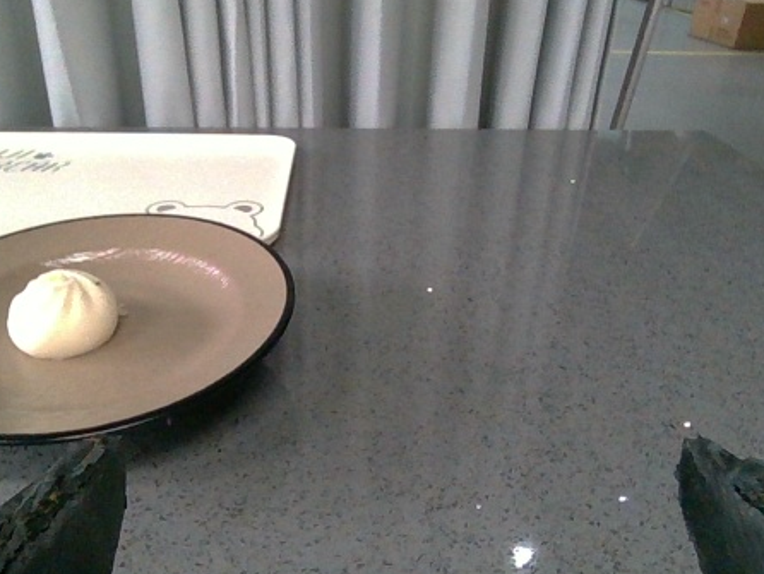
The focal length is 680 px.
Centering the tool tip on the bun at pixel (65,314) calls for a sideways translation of 0.149 metres left.
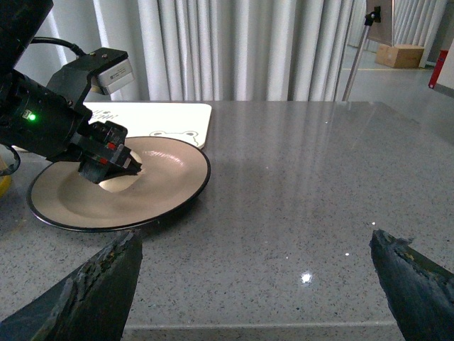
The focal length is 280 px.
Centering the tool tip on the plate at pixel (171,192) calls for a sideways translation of 0.083 metres left.
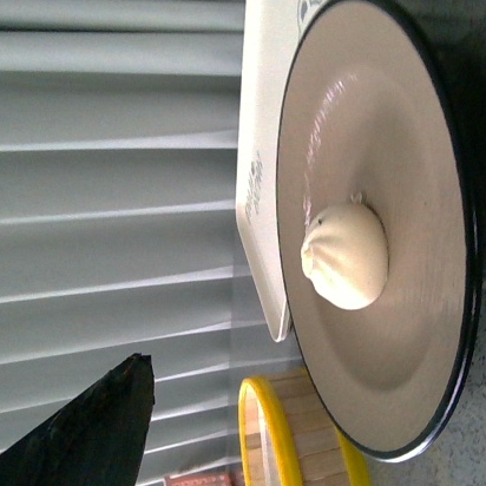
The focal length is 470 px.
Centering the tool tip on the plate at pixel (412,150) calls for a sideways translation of 0.045 metres right.
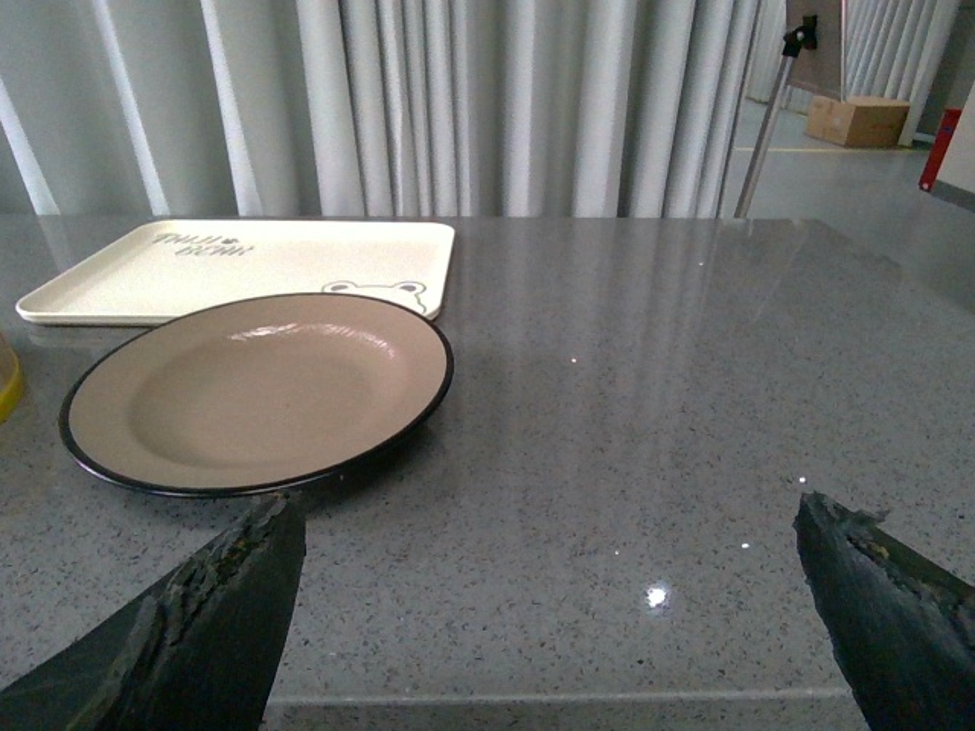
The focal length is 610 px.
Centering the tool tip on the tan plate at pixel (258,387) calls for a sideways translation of 0.163 metres left.
